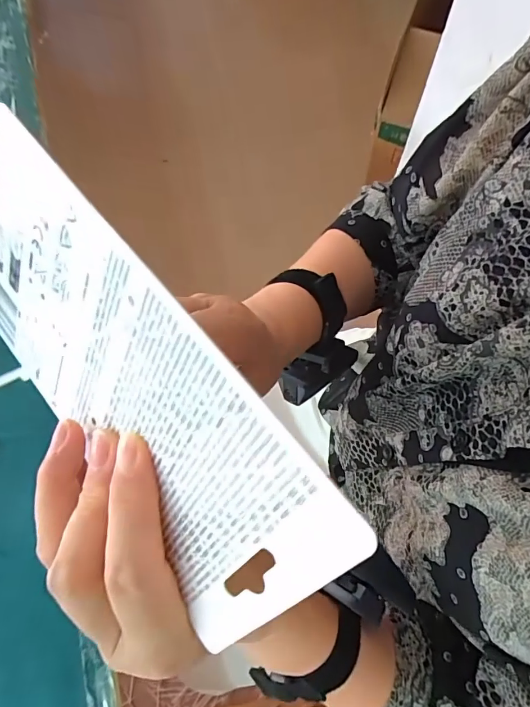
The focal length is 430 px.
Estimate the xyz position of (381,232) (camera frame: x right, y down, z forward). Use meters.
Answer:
(0.093, -0.094, 0.354)

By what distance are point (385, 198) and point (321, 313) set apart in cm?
11.6

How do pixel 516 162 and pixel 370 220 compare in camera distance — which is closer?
pixel 516 162

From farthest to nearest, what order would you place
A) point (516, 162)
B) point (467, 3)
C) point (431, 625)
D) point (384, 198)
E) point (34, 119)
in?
1. point (467, 3)
2. point (34, 119)
3. point (384, 198)
4. point (431, 625)
5. point (516, 162)

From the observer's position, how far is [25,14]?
601 millimetres

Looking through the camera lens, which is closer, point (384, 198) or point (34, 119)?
point (384, 198)

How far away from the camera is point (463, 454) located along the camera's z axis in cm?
23.2

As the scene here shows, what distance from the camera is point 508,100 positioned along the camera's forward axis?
220mm

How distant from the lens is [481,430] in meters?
0.229

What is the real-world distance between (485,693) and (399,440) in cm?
15.6

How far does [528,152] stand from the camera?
21.1cm

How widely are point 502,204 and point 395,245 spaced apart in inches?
5.06

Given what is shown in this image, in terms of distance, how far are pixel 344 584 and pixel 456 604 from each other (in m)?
0.067

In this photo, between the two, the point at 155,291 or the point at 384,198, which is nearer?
the point at 155,291

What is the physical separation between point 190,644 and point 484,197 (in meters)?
0.257

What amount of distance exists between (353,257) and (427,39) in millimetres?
867

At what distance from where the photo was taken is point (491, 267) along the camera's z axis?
0.219m

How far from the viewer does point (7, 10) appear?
60.3 cm

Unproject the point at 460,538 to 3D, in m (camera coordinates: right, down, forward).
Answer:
(0.109, 0.104, 0.231)

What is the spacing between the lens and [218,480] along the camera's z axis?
12.4 centimetres

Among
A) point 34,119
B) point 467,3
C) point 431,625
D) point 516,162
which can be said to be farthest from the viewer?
point 467,3

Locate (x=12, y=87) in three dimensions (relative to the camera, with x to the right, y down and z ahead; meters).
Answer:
(-0.305, -0.317, 0.548)

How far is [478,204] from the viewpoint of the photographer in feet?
0.807
